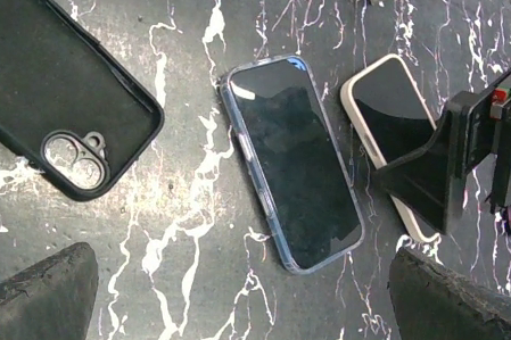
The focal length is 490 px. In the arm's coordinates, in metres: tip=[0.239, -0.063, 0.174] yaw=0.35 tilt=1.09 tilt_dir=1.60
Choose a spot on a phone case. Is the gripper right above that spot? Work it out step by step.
Phone case: at (256, 174)
Going straight down, the gripper lands at: (103, 256)
Offset right in the image ≈ 0.098 m
Offset up in the image ≈ 0.055 m
Image right, in the arm's axes = (cos(yaw), sin(yaw)) = (cos(0.35), sin(0.35)) = (0.939, 0.343)
Image up, in the arm's axes = (-sin(yaw), cos(yaw)) = (-0.343, 0.939)
Move = offset right * image right + offset up * image up = 0.098 * (0.939, 0.343) + 0.055 * (-0.343, 0.939) = (0.073, 0.085) m
Target = tip + move = (0.239, -0.063) + (0.073, 0.085) = (0.312, 0.022) m
Length of the move = sqrt(0.073^2 + 0.085^2) = 0.112 m
Lined up (within 0.02 m)? 0.112 >= 0.02, so no
